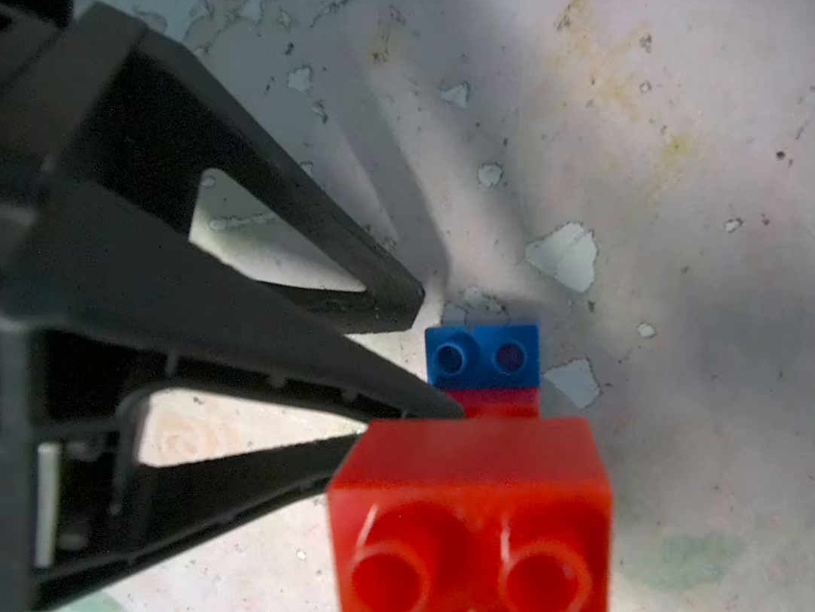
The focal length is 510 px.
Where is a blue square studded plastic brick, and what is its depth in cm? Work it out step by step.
Pixel: (477, 357)
Opposite edges: (426, 358), (538, 355)
Size in the image = √((538 − 426)² + (358 − 355)²) = 112 px
Actual size ≈ 3.0 cm
Depth = focal length × actual size / size in the image = 510 × 3.0 / 112 = 13.7 cm
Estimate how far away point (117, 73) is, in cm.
8.9
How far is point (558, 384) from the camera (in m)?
0.157
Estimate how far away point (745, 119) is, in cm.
14.0
